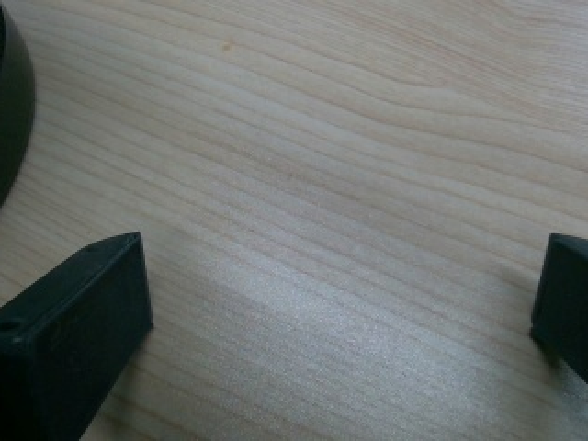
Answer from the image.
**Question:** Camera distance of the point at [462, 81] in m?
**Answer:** 0.134

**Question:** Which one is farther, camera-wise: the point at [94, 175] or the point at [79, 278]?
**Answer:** point at [94, 175]

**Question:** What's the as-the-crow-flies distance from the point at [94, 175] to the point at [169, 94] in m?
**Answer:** 0.037

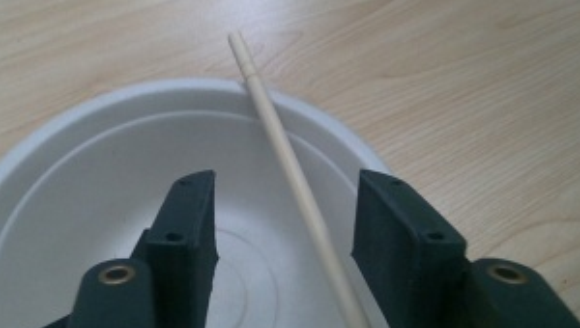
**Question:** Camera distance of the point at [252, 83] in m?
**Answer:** 0.149

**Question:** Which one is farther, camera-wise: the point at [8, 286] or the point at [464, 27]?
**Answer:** point at [464, 27]

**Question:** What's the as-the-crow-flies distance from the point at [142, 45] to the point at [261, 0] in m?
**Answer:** 0.081

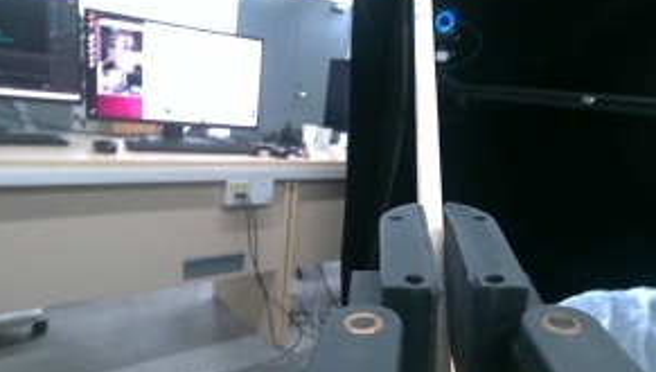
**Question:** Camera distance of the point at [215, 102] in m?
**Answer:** 1.982

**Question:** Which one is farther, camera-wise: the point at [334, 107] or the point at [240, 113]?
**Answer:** point at [334, 107]

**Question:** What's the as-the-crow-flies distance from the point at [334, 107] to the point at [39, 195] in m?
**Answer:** 1.482

